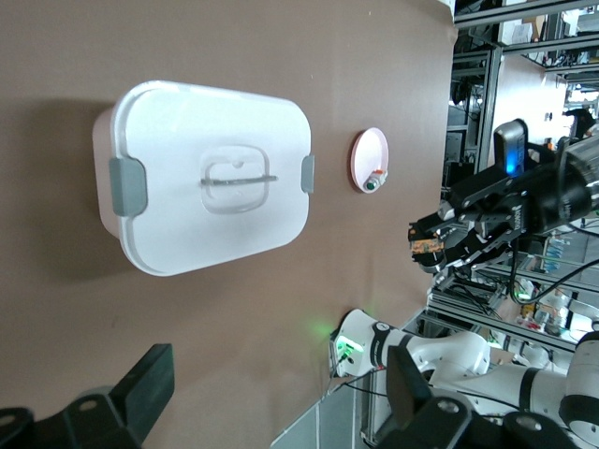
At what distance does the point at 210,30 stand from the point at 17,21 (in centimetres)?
27.1

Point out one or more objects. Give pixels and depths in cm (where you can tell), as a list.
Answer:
- box [211,179]: 48.3 cm
- switch [429,248]

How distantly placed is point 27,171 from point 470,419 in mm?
549

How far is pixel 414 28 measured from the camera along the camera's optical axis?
1121 millimetres

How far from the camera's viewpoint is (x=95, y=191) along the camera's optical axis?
0.521 meters

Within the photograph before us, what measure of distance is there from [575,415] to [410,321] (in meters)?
0.980

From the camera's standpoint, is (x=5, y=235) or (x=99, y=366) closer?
(x=5, y=235)

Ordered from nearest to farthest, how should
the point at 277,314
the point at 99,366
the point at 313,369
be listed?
the point at 99,366 < the point at 277,314 < the point at 313,369

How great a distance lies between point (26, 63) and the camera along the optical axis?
1.437 feet

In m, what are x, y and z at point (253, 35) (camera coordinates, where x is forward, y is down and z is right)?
(0.674, -0.362, -0.092)

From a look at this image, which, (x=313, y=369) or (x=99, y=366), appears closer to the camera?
(x=99, y=366)

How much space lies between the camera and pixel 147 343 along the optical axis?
0.625 metres

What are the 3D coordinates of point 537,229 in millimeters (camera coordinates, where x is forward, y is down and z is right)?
(411, 1, 269)

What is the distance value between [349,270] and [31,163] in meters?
0.821

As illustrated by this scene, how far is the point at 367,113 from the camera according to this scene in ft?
3.306

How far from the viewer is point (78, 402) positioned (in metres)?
0.105

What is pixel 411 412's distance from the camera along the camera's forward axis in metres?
0.116

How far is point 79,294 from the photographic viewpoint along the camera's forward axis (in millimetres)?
529
